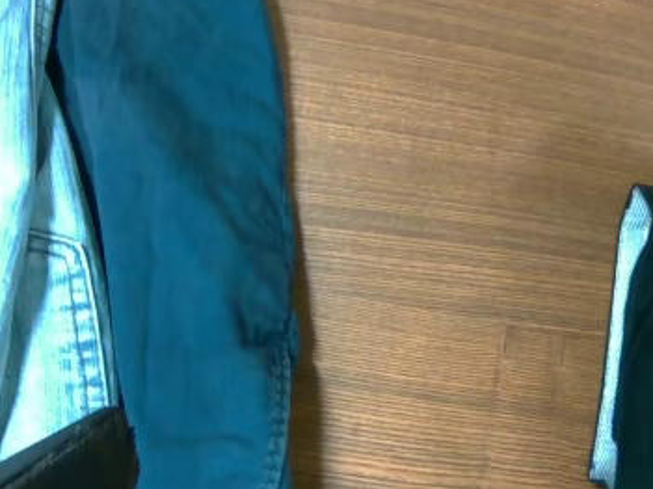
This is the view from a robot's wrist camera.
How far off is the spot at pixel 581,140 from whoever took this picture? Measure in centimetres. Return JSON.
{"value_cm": 38.0}

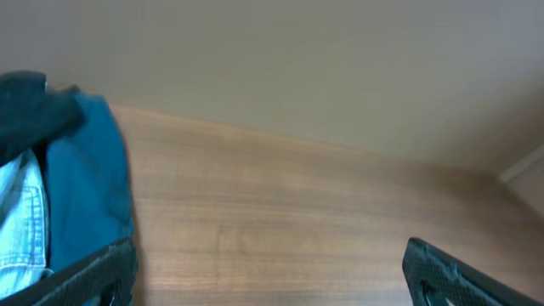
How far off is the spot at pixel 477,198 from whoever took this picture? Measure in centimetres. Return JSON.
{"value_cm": 76.6}

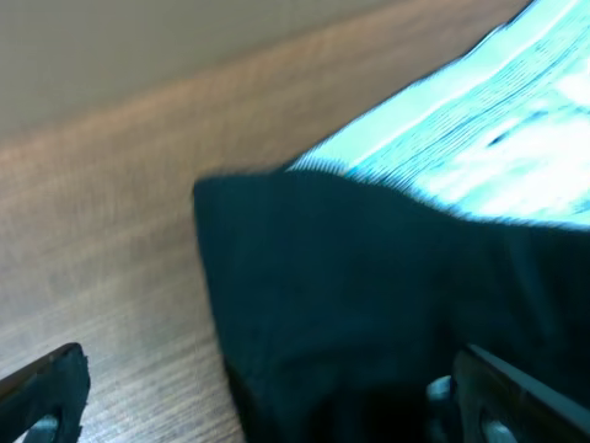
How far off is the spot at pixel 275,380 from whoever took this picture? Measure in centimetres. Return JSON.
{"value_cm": 15.1}

